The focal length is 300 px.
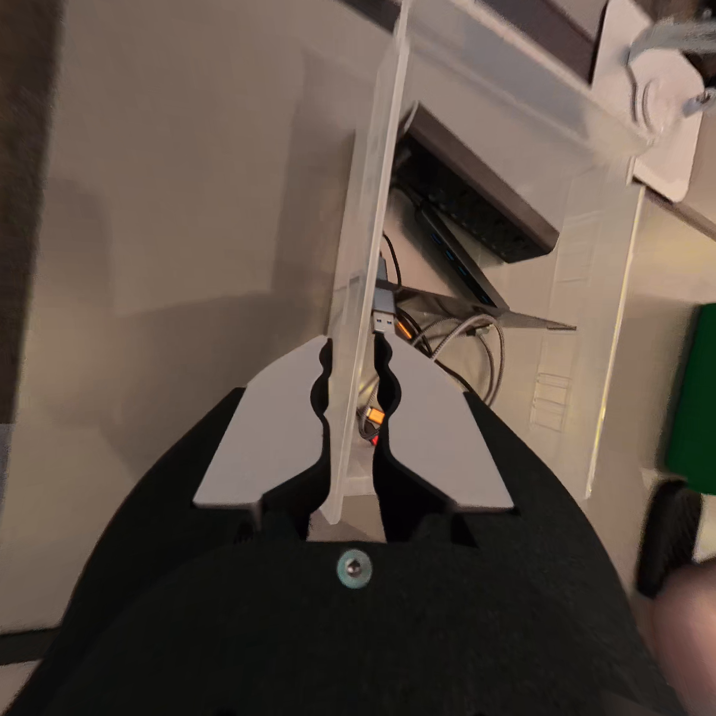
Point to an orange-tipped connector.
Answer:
[375, 415]

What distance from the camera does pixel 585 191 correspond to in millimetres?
259

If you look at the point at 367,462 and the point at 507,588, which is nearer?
the point at 507,588

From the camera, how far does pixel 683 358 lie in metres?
0.466

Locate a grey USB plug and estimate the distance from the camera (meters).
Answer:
(384,316), 0.161 meters

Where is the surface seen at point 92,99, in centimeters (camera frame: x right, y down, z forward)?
(-15.9, -15.5, 18.0)

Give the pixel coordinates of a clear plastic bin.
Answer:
(596, 271)

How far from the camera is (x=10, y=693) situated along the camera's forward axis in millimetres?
193

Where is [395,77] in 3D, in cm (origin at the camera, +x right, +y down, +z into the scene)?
(1.8, -13.9, 14.8)

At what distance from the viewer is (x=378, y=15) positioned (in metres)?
0.239

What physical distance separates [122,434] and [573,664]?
24.9 cm

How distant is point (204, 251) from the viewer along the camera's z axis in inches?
8.29

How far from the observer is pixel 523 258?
290 mm

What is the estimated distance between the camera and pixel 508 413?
308mm

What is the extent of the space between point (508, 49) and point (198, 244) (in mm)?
223

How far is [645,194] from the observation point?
39.4 centimetres

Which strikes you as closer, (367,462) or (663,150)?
(367,462)

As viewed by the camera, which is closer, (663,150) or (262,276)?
(262,276)

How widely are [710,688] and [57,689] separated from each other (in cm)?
67.2
